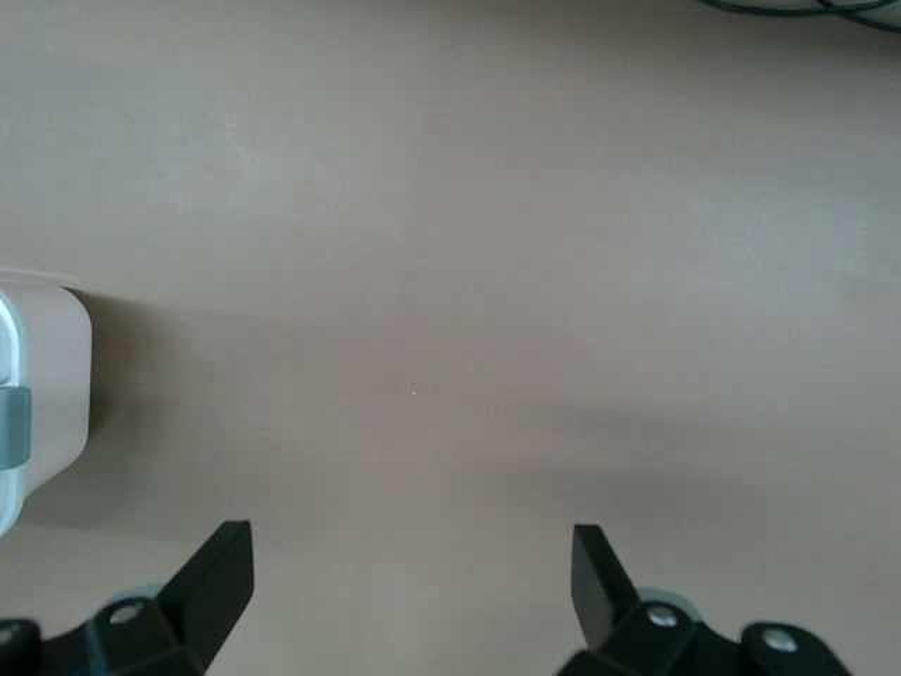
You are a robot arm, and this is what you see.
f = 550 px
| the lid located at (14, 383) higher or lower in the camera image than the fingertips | Higher. |
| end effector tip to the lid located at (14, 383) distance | 42 centimetres. |
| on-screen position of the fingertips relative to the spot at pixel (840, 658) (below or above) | Above. |
